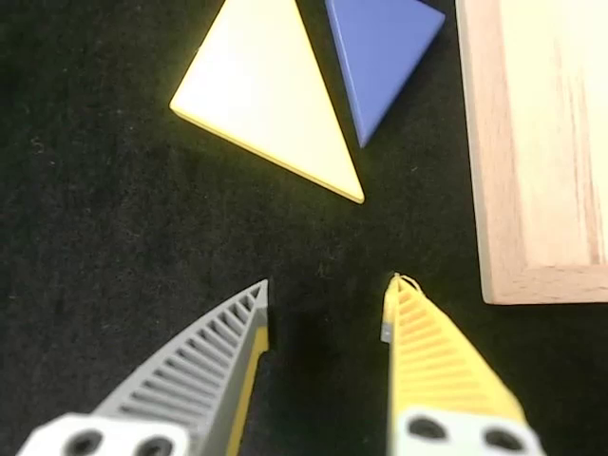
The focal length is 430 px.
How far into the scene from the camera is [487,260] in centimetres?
12.8

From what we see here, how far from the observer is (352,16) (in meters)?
0.134

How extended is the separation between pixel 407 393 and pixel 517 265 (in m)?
0.063

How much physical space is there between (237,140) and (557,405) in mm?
123

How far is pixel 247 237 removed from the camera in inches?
5.36

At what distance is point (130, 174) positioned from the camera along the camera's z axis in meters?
0.142

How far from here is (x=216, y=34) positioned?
13.8 cm

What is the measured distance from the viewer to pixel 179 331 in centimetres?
13.4

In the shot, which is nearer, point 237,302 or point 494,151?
point 237,302

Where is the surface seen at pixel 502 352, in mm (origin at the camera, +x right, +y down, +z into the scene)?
(58, 37, 127)

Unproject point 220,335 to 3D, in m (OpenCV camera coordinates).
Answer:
(-0.020, 0.026, 0.103)

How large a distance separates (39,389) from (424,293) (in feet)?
0.404

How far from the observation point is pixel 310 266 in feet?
0.439

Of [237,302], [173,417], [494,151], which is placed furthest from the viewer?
[494,151]

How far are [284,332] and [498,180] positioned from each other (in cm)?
7.9

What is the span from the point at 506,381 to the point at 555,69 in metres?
0.096

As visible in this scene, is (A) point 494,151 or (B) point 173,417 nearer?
(B) point 173,417

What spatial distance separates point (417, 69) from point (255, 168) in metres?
0.062

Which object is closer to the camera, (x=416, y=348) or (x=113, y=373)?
(x=416, y=348)

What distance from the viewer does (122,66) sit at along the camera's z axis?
0.482 ft

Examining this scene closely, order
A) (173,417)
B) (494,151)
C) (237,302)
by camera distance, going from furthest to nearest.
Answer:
1. (494,151)
2. (237,302)
3. (173,417)

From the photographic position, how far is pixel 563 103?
13.1 centimetres

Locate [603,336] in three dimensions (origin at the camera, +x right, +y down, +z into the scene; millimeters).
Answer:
(87, 32, 125)
